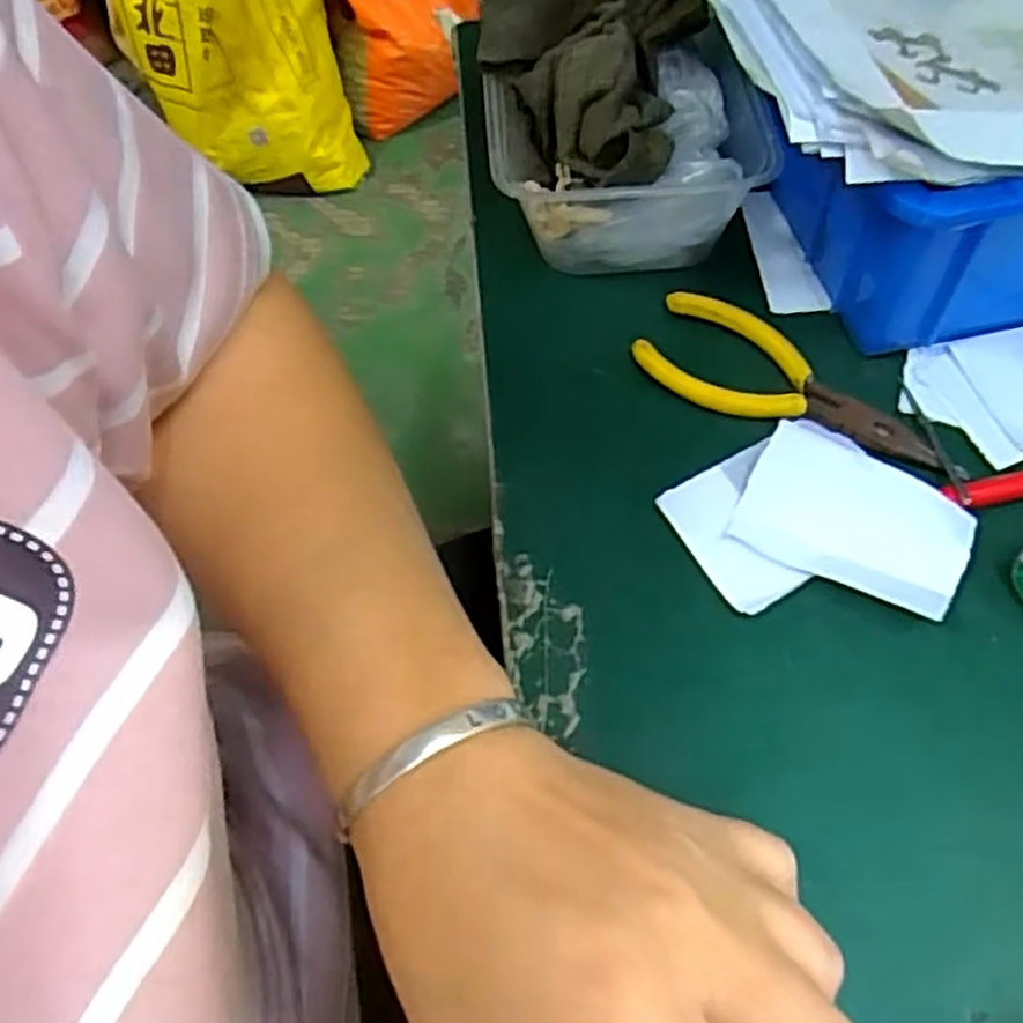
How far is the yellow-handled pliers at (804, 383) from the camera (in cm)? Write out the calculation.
Opposite edges: (632, 343), (962, 480)
Actual size across the view ~ 13.7 cm
Apparent size = sqrt((962 - 632)**2 + (480 - 343)**2) = 357 px
Focal length ~ 880 px
Distance from the camera = focal length * actual size / apparent size = 880 * 13.7 / 357 = 33.8 cm
